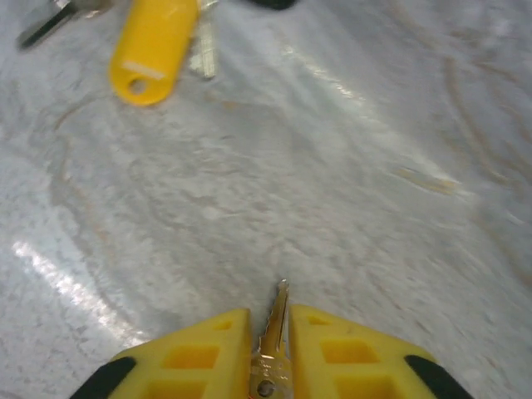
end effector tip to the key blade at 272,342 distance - 1.7 centimetres.
